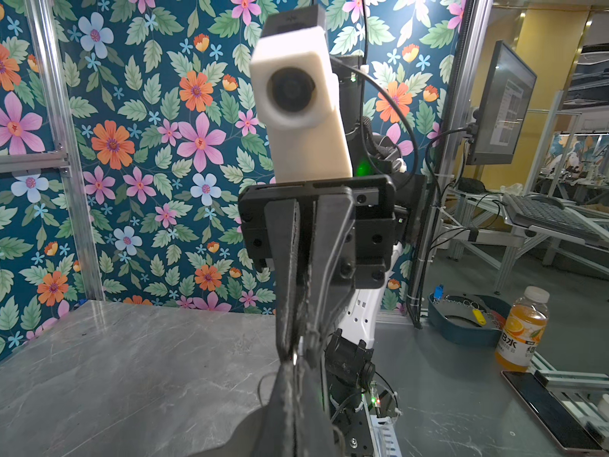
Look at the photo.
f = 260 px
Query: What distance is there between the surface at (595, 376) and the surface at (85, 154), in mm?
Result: around 1413mm
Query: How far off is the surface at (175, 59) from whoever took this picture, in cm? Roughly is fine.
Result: around 62cm
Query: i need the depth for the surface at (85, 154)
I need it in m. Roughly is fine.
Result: around 0.69m
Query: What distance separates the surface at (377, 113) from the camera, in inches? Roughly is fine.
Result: around 26in
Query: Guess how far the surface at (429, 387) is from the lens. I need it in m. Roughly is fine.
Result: around 0.58m
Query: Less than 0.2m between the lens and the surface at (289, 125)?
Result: yes
